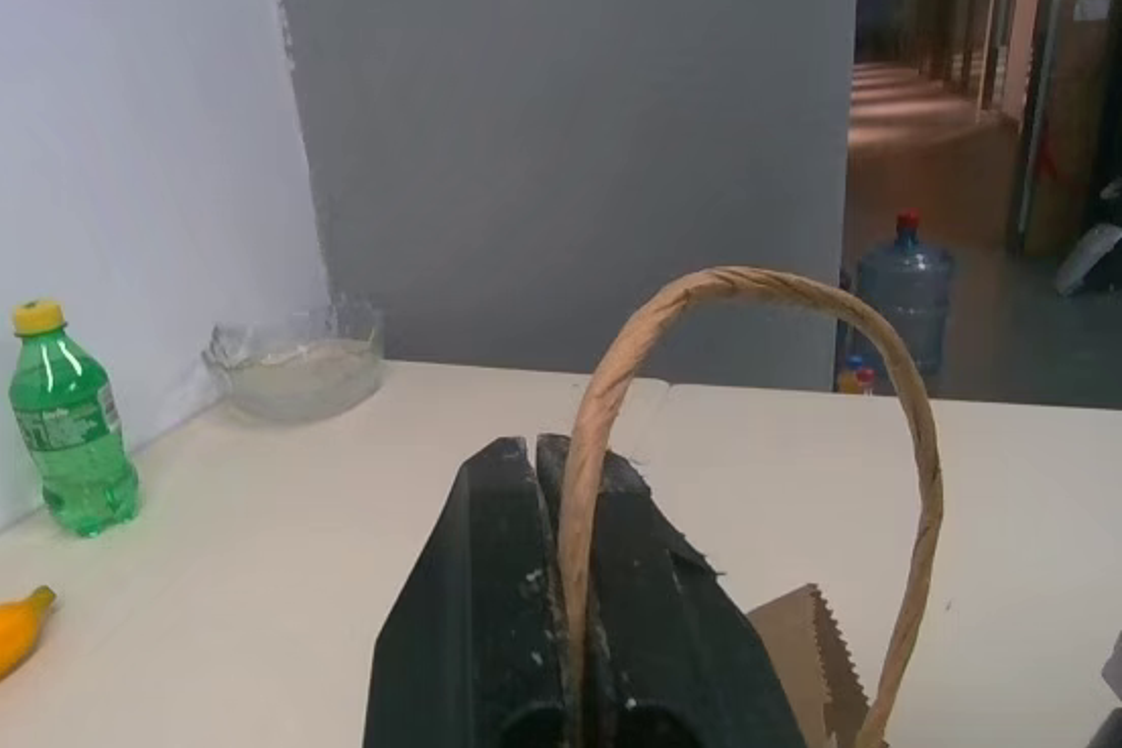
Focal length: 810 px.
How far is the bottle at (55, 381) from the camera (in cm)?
55.1
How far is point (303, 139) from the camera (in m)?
0.85
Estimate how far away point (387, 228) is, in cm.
86.1
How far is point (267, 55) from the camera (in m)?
0.79
